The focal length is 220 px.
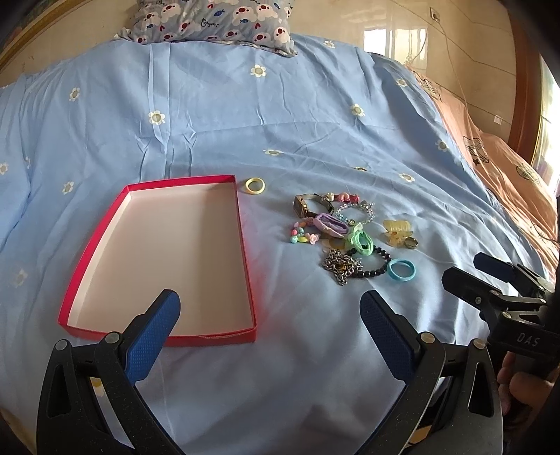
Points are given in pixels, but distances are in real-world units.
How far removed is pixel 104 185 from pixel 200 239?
376 mm

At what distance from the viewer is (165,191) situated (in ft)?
1.173

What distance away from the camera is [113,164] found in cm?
44.2

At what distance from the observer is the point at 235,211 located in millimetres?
328

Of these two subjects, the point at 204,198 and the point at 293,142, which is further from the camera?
the point at 293,142

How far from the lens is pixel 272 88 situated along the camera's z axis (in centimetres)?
53.8

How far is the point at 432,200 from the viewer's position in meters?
0.343

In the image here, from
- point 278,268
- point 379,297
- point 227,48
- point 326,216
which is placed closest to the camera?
point 379,297

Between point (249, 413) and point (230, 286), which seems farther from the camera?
point (230, 286)

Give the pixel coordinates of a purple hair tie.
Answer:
(331, 225)

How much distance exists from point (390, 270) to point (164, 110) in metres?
0.611

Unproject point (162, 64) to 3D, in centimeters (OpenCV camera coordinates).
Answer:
(-30.4, -47.2, 42.1)

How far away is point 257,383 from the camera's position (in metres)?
0.141

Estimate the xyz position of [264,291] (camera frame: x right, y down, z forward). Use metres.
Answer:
(-0.005, 0.063, 0.215)

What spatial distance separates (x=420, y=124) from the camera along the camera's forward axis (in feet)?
1.782

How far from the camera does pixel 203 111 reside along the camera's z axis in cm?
50.7

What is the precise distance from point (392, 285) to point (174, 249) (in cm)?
27.1

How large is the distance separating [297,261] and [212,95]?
1.720ft

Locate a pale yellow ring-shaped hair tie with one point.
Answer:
[254, 184]
